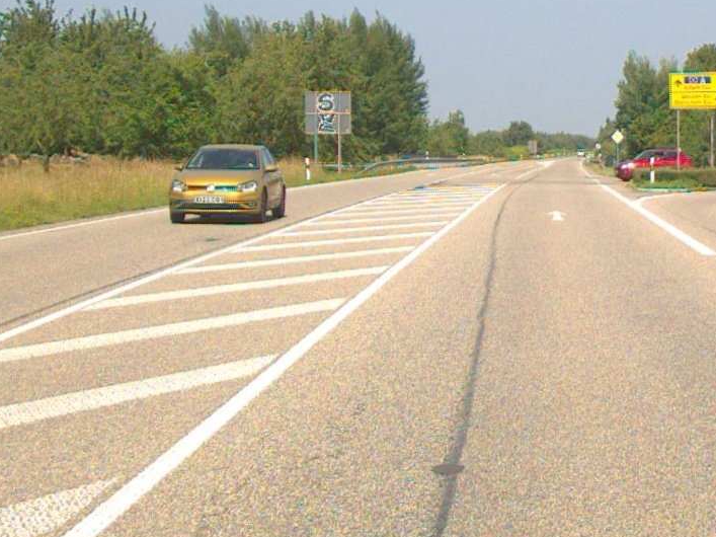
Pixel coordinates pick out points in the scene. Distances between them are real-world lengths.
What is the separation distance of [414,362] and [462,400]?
1.71 metres

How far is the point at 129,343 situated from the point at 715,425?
5227 millimetres

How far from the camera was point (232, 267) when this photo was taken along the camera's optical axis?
19.9 meters

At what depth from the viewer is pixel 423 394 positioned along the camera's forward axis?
33.1 ft

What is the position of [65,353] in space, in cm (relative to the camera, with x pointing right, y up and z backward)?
(-206, -56, -1210)

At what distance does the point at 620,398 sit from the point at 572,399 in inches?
11.5

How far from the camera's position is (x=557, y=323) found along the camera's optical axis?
45.2ft

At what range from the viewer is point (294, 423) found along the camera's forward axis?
907 centimetres

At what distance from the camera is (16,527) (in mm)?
6807

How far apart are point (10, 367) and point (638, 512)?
228 inches

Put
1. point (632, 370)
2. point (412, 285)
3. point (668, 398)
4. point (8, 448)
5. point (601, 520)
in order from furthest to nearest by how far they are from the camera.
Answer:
point (412, 285), point (632, 370), point (668, 398), point (8, 448), point (601, 520)

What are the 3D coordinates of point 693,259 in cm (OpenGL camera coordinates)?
(446, 9, -2155)

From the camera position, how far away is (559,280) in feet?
59.5

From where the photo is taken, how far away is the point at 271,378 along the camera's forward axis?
10.8m

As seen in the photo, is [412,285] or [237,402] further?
[412,285]

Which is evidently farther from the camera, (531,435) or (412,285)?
(412,285)

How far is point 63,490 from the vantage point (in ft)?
24.6

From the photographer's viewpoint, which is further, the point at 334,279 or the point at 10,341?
the point at 334,279

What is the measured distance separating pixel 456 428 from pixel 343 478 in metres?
1.49

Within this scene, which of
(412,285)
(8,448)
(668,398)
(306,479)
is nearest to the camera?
(306,479)

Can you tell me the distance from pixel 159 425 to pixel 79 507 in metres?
1.99

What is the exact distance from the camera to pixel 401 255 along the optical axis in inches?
870

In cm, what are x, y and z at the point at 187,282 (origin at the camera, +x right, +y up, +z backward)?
(-182, -13, -1817)
